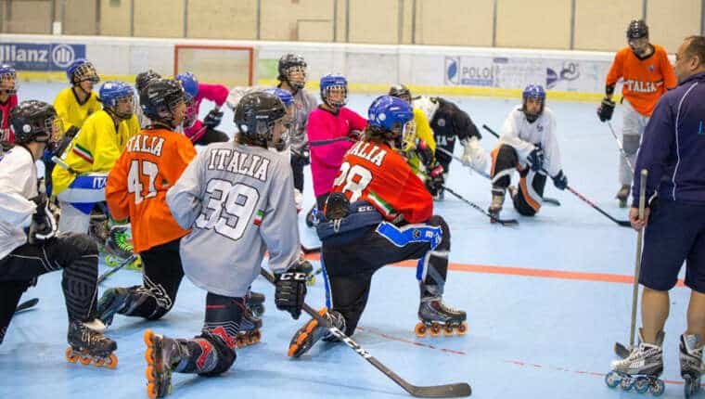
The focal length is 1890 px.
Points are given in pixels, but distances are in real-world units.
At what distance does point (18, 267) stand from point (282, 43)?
101ft

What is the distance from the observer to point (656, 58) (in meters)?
17.6

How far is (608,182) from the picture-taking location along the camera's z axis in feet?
67.3

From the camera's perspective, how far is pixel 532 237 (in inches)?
604

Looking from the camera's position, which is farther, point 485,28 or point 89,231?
point 485,28

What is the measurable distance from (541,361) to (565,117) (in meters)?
22.8

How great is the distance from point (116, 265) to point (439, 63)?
84.5 feet

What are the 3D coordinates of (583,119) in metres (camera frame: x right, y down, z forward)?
(3.85, -1.34, 31.59)

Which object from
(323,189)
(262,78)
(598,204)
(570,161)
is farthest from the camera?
(262,78)

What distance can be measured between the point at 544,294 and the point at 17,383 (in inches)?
175

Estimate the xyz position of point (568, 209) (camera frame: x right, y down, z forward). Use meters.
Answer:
(2.03, 0.09, 17.83)

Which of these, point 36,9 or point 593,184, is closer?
point 593,184

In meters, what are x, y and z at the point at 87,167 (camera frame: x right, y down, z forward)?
(-1.70, -0.21, 12.14)

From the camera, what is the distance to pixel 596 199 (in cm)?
1847

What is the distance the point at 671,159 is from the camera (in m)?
8.29

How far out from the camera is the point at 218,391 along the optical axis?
26.9ft

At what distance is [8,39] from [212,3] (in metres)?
4.65

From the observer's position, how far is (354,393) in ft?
27.0

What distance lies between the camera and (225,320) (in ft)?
27.4

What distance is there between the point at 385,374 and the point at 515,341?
1780 mm

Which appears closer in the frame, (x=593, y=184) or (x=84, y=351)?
(x=84, y=351)

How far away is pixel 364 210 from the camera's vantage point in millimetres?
9398

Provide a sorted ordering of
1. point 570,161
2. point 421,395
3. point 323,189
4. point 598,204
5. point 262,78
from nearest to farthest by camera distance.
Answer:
point 421,395 → point 323,189 → point 598,204 → point 570,161 → point 262,78
